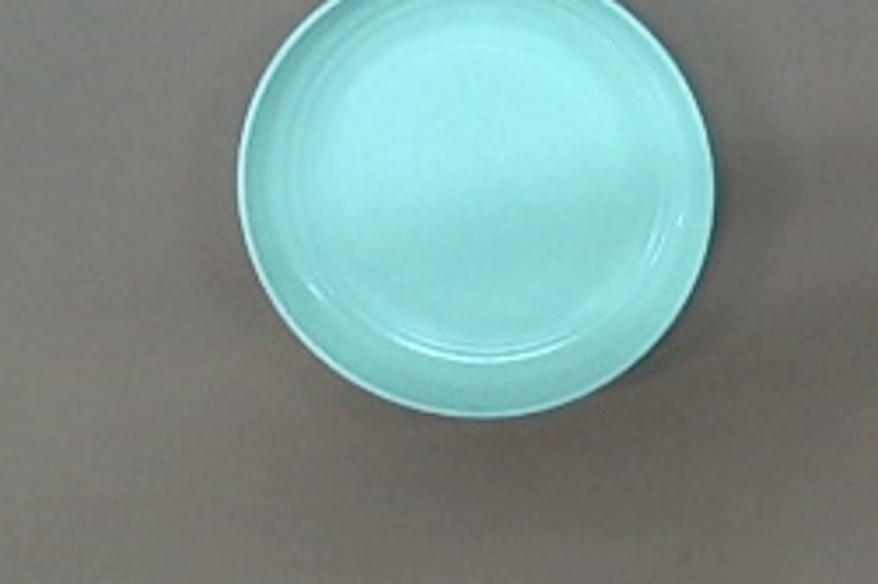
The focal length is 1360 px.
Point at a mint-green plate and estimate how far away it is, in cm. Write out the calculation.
Position in the image: (477, 159)
Edges: (239, 187), (711, 187)
Size in the image = 711 - 239 = 472 px
True size ≈ 19.7 cm
Distance from the camera = focal length · true size / size in the image = 1360 · 19.7 / 472 = 56.8 cm
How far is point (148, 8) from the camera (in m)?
0.58
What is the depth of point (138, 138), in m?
0.59
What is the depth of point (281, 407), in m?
0.61
